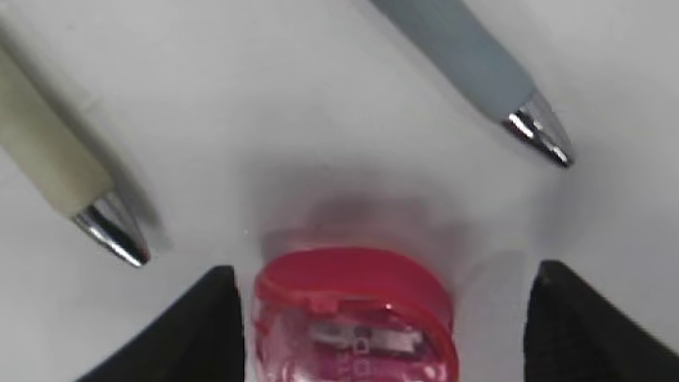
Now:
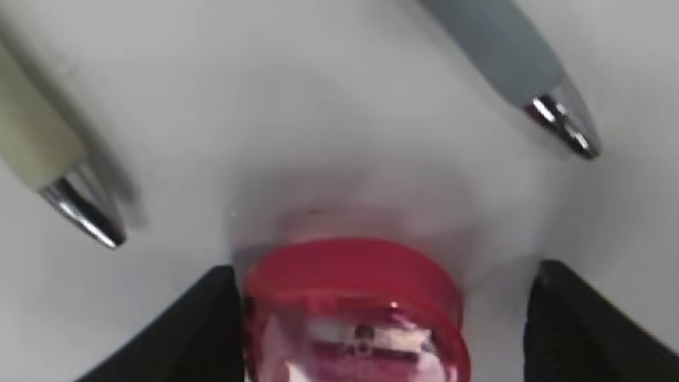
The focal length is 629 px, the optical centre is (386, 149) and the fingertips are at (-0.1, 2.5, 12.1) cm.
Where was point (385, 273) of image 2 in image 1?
[379, 278]
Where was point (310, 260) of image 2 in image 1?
[312, 266]
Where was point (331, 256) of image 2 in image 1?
[330, 263]
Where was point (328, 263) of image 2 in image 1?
[328, 269]
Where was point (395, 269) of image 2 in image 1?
[388, 274]
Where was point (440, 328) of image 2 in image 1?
[430, 329]
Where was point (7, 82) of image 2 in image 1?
[39, 120]
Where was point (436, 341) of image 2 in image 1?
[427, 341]
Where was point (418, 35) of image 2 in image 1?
[402, 60]
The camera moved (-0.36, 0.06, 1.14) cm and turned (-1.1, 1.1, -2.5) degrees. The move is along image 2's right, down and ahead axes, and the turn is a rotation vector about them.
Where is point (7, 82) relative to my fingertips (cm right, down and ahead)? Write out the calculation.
Same point in image 1: (39, 120)
Lens distortion: small
Corrected for the turn = (39, 120) rotated by (1.1, -1.1, 2.5) degrees = (25, 92)
Parallax in x = 25 - 7 = 18 px
Pixels from centre = 25 - 386 = -361 px
Depth = (focal length * move right - pixels from centre * move ahead) / parallax = (629 * (-0.36) - (-361) * 1.14) / 18 = (-226.44 - (-411.54)) / 18 = 185.1 / 18 = 10.3 cm
Right of the camera = (x - centre x) * depth / focal length = (7 - 386) * 10.3 / 629 = -6.2 cm
Down from the camera = (y - centre y) * depth / focal length = (82 - 149) * 10.3 / 629 = -1.1 cm
From the fingertips = (right, down, depth) - fingertips = (-6.2, -1.1, 10.3) - (-0.1, 2.5, 12.1) = (-6.1, -3.6, -1.8) cm
Would closing now pinch that exact spot? no
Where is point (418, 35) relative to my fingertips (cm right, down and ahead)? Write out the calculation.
Same point in image 1: (402, 60)
Lens distortion: small
Corrected for the turn = (402, 60) rotated by (1.1, -1.1, 2.5) degrees = (394, 48)
Parallax in x = 394 - 418 = -24 px
Pixels from centre = 394 - 386 = 8 px
Depth = (focal length * move right - pixels from centre * move ahead) / parallax = (629 * (-0.36) - 8 * 1.14) / (-24) = (-226.44 - 9.12) / (-24) = -235.56 / (-24) = 9.8 cm
Right of the camera = (x - centre x) * depth / focal length = (418 - 386) * 9.8 / 629 = 0.5 cm
Down from the camera = (y - centre y) * depth / focal length = (35 - 149) * 9.8 / 629 = -1.8 cm
From the fingertips = (right, down, depth) - fingertips = (0.5, -1.8, 9.8) - (-0.1, 2.5, 12.1) = (0.6, -4.3, -2.3) cm
Would closing now pinch that exact spot? no
